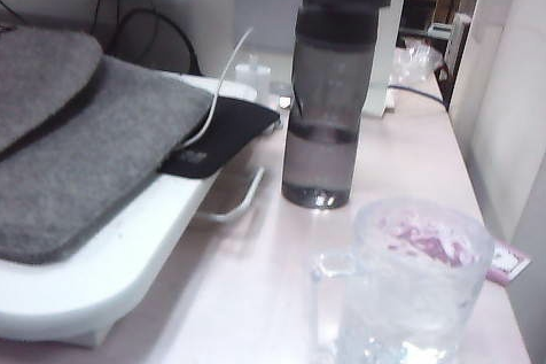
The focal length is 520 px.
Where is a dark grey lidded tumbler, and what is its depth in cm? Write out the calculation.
Position in the image: (325, 99)
Edges: (293, 88), (363, 103)
Span in the image = sqrt((363 - 293)**2 + (103 - 88)**2) = 72 px
Actual span ~ 6.6 cm
Distance = focal length * actual span / span in the image = 520 * 6.6 / 72 = 47.7 cm
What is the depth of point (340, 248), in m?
0.457
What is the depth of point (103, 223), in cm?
33.6
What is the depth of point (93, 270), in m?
0.296
